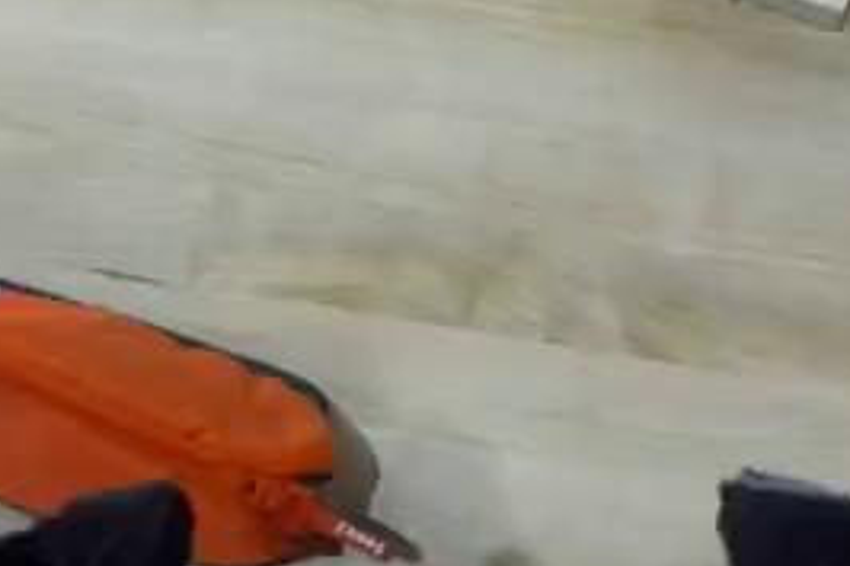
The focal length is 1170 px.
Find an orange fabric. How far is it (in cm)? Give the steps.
Pixel: (39, 394)
Endpoints: (16, 508), (76, 305)
Size in the image = √((76 - 16)² + (508 - 305)²) = 212 px
Real size ≈ 8.1 cm
Depth = focal length · real size / size in the image = 1170 · 8.1 / 212 = 44.7 cm
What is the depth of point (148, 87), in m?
0.52
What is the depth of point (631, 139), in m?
0.49
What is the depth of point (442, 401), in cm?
47.7
